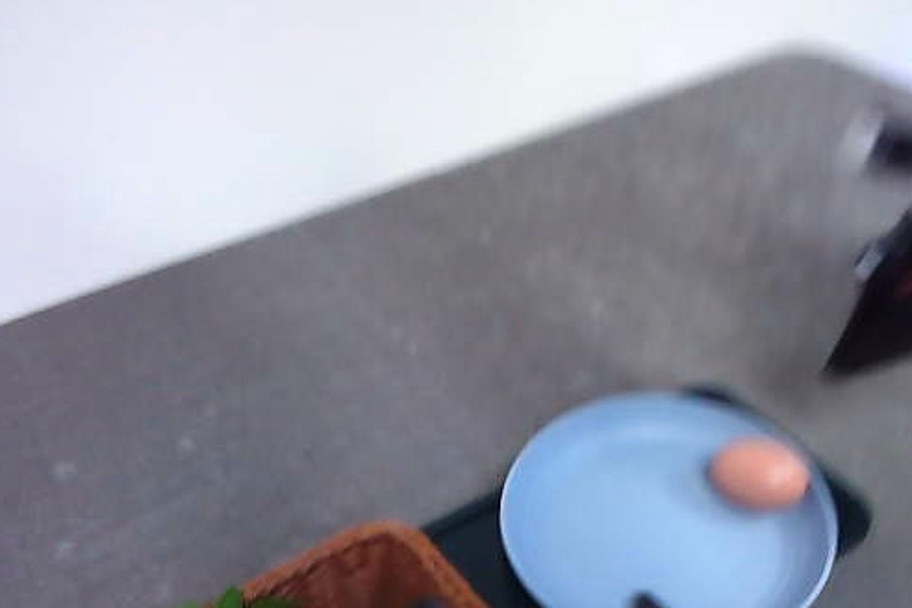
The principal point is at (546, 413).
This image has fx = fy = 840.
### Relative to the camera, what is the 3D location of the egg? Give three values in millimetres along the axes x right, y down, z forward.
(137, 37, 541)

